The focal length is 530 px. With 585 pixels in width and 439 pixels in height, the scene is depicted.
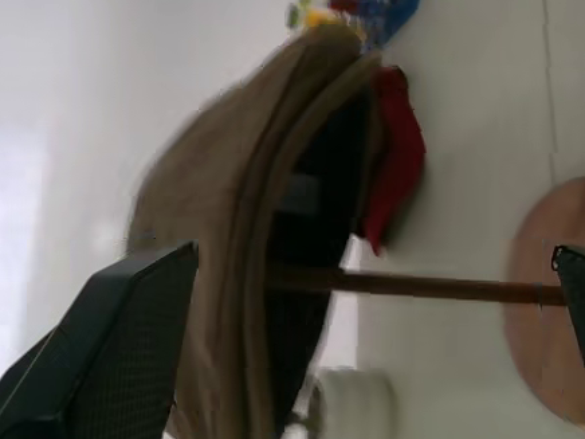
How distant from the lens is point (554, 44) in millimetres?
362

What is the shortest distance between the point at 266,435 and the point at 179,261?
0.13 meters

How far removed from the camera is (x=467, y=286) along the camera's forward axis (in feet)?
0.89

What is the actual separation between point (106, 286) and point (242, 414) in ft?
0.43

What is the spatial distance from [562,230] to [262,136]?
0.777 ft

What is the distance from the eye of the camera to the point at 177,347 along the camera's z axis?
0.09 metres

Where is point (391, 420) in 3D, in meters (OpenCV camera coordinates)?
(0.110, 0.226, 0.583)

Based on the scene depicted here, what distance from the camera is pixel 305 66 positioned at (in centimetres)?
19.4

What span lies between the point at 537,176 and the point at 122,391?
364 mm

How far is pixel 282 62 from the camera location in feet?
0.66

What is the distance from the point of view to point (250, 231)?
0.608 feet

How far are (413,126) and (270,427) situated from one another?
438 millimetres

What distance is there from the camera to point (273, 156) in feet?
0.62

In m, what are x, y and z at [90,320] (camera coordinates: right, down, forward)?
(-0.026, 0.013, 0.070)

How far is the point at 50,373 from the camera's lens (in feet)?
0.21

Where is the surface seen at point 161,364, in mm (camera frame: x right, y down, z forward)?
(-20, 23, 84)

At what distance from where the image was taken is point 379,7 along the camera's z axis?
644 millimetres

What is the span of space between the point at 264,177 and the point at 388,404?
45.1cm
